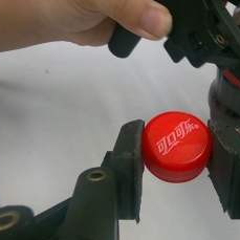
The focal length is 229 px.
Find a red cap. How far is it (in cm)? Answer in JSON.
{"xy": [176, 145], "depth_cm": 8.6}
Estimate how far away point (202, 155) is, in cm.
8.5
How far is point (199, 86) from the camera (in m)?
0.319
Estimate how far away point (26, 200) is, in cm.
23.9
